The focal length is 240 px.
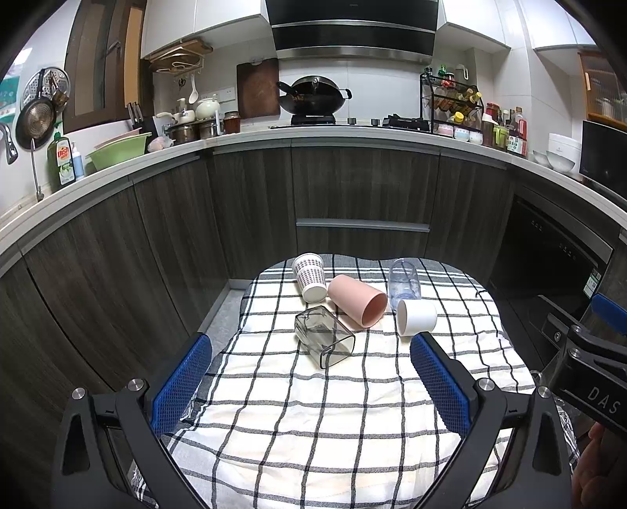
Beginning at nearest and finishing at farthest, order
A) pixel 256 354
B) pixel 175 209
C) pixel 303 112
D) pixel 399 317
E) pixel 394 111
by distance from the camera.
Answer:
1. pixel 256 354
2. pixel 399 317
3. pixel 175 209
4. pixel 303 112
5. pixel 394 111

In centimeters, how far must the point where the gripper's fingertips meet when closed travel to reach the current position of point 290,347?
30.4

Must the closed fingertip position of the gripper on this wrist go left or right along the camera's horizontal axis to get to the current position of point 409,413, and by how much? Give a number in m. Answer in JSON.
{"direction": "right", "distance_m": 0.147}

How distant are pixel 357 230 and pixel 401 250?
234 mm

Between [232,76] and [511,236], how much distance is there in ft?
5.92

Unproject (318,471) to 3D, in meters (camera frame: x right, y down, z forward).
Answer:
(0.010, 0.262, 0.224)

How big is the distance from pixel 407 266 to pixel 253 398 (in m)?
0.41

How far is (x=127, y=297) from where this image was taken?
0.56 m

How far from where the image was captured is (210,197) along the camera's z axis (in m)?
1.01

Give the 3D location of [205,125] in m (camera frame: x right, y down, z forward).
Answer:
(-0.637, -0.858, 1.188)

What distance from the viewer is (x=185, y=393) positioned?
76mm

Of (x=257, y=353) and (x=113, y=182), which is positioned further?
(x=113, y=182)

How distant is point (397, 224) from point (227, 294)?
950mm

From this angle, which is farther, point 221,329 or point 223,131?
point 223,131

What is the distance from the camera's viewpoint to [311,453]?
24.7 cm

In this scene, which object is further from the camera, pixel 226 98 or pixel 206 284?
pixel 226 98

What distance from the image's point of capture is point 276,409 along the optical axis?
0.31 m

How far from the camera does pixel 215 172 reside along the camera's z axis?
0.96 metres

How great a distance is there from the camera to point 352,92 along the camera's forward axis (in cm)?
115.9

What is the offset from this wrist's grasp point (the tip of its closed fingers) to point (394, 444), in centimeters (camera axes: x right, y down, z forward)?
(11.6, 21.0, 11.7)

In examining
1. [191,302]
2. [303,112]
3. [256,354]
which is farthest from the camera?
[303,112]

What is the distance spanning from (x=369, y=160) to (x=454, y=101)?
2.523 ft

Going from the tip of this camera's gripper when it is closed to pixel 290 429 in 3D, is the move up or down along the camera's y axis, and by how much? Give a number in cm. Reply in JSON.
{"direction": "down", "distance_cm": 19.4}

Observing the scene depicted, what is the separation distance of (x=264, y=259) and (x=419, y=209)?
2.509 feet

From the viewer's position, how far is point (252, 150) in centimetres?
89.1

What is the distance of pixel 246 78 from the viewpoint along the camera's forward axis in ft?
3.72

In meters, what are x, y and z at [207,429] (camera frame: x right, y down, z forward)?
(-0.151, 0.239, 0.269)
